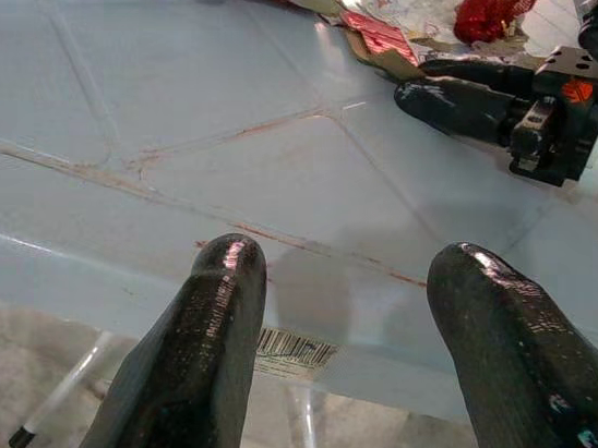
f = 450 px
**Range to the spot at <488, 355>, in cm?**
around 7.1cm

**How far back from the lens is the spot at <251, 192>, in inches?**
around 6.4in

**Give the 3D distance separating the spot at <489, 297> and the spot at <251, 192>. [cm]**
around 10.3cm

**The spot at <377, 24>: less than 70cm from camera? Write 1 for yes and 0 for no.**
1

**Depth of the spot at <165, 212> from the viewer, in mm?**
around 143mm

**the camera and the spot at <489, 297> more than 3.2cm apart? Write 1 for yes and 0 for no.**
1

